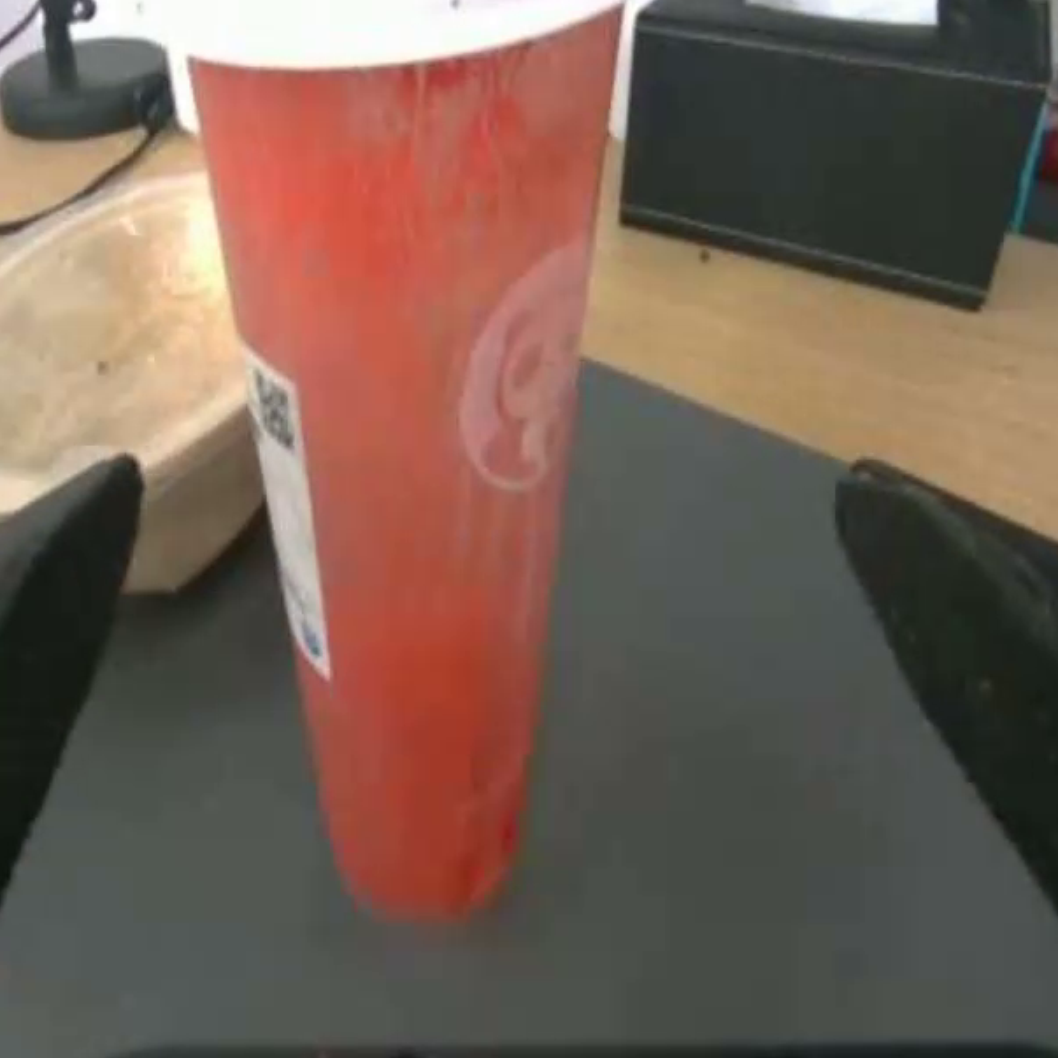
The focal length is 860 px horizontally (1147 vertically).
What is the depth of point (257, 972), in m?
0.222
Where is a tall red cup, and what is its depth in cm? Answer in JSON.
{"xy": [406, 209], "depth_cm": 13.1}
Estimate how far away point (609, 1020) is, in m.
0.211
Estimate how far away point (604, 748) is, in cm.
26.5
